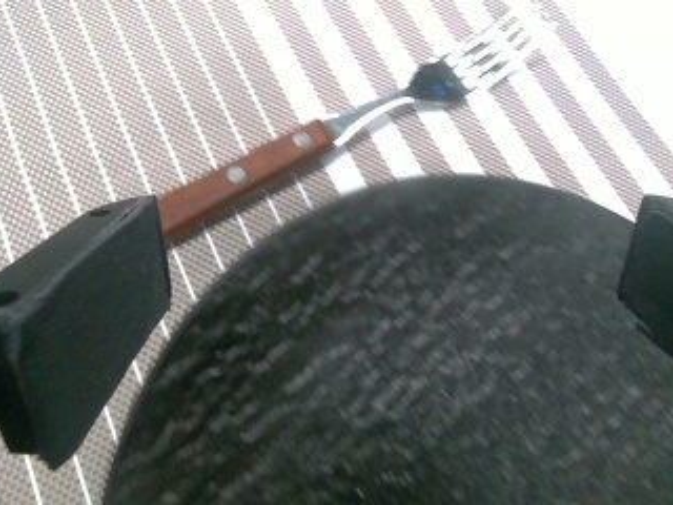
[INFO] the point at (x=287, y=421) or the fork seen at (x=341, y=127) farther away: the fork seen at (x=341, y=127)
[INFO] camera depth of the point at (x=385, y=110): 18.4 cm
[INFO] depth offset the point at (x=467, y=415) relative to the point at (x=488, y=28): -5.7 cm
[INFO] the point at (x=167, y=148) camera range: 17.7 cm
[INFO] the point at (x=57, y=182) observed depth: 17.2 cm
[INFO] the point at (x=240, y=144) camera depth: 17.8 cm
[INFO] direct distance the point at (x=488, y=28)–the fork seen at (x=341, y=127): 8.5 cm
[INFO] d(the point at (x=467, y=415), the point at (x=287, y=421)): 5.6 cm
